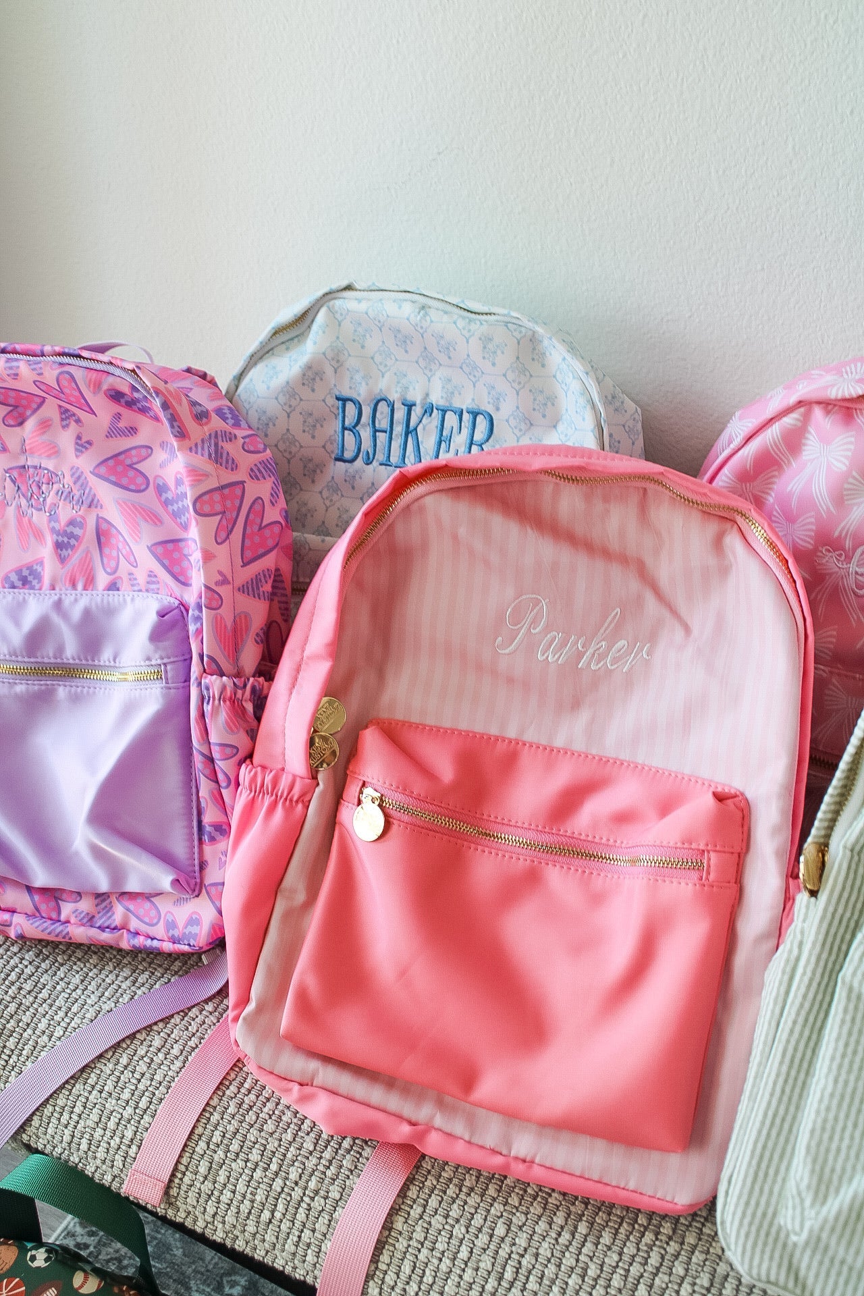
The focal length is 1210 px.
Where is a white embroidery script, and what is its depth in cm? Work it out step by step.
Pixel: (565, 643)
Opposite edges: (507, 624), (651, 659)
Size in pixels = sqrt((651 - 507)**2 + (659 - 624)**2) = 148 px
Real size ~ 9.2 cm
Distance = focal length * real size / size in pixels = 1210 * 9.2 / 148 = 75.2 cm
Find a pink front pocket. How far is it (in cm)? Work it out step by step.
Pixel: (524, 931)
Opposite edges: (329, 869), (718, 989)
Size in pixels = sqrt((718 - 329)**2 + (989 - 869)**2) = 407 px
Real size ~ 24.0 cm
Distance = focal length * real size / size in pixels = 1210 * 24.0 / 407 = 71.4 cm
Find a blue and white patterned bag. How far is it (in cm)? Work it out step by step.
Pixel: (410, 397)
Opposite edges: (246, 416), (604, 373)
Size in pixels = sqrt((604 - 246)**2 + (416 - 373)**2) = 361 px
Real size ~ 25.4 cm
Distance = focal length * real size / size in pixels = 1210 * 25.4 / 361 = 85.1 cm
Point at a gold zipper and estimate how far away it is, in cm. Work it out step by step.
Pixel: (578, 480)
Opposite edges: (399, 491), (765, 530)
Size in pixels = sqrt((765 - 399)**2 + (530 - 491)**2) = 368 px
Real size ~ 21.9 cm
Distance = focal length * real size / size in pixels = 1210 * 21.9 / 368 = 72.0 cm
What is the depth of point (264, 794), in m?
0.76
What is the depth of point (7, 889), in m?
0.88
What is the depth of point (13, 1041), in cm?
80.1
